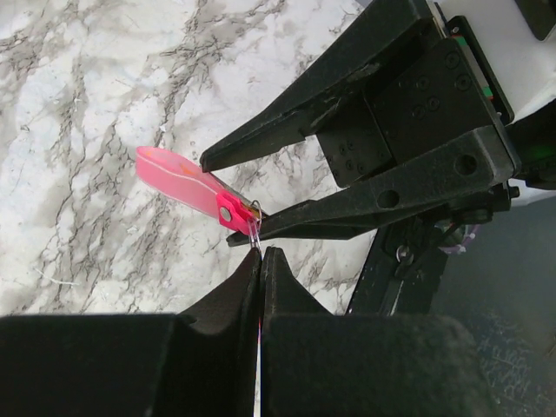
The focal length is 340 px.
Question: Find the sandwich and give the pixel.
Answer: I don't see the sandwich anywhere in the frame.

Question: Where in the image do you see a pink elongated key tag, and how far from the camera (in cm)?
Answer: 184,184, 17.6 cm

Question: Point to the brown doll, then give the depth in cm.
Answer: I can't tell, because I don't see any brown doll.

